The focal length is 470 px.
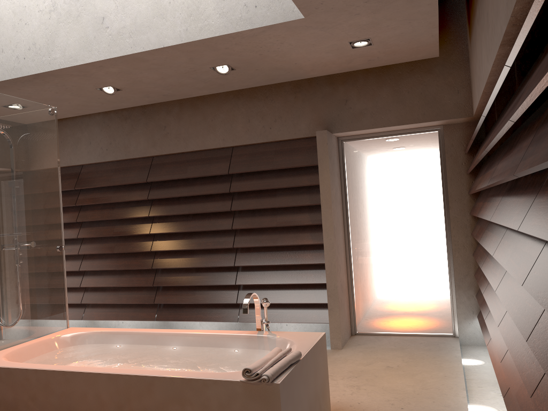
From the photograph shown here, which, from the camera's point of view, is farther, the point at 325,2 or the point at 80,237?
the point at 80,237

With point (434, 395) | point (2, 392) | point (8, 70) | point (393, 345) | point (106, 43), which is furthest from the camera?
point (393, 345)

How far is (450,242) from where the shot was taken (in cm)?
446

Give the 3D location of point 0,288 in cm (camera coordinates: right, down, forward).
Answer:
(-179, 54, 311)

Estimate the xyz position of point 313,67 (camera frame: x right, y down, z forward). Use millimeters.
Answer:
(337, -1187, 4071)

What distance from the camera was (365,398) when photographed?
3.15 meters

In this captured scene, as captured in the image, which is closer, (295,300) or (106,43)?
(106,43)

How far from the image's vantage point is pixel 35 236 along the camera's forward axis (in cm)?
340

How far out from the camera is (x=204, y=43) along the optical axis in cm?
336

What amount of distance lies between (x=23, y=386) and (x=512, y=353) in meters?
2.51

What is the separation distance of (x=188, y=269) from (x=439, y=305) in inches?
101

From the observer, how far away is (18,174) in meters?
3.31

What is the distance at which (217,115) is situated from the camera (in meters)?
4.98

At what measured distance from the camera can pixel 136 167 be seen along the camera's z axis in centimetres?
534

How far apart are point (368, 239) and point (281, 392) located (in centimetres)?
279

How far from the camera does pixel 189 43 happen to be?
334cm

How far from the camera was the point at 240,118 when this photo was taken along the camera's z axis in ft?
16.0

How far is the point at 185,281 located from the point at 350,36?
2990 millimetres

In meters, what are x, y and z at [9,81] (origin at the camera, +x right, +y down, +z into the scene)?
(-2.18, -1.02, 3.90)

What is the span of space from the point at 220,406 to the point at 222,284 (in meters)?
2.67

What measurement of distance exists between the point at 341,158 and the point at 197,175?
150 cm

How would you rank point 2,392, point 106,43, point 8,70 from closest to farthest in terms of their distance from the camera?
point 2,392 < point 106,43 < point 8,70

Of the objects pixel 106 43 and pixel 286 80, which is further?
pixel 286 80
